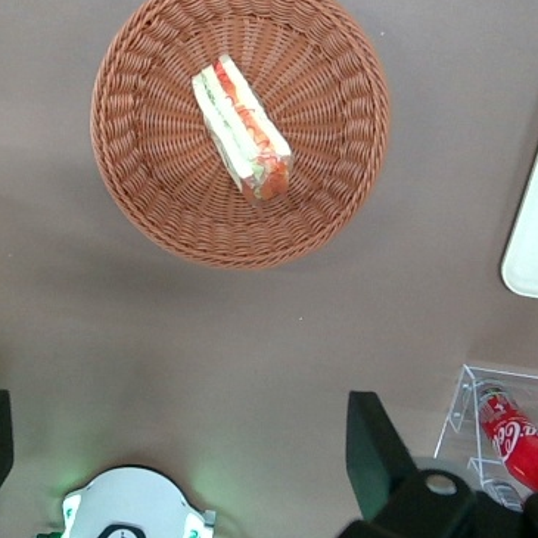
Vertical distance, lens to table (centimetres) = 61.5
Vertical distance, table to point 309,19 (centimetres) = 3.0
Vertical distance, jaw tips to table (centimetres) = 47.3
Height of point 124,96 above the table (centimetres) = 2.3
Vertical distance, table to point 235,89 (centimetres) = 6.5
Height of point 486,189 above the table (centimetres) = 0.0
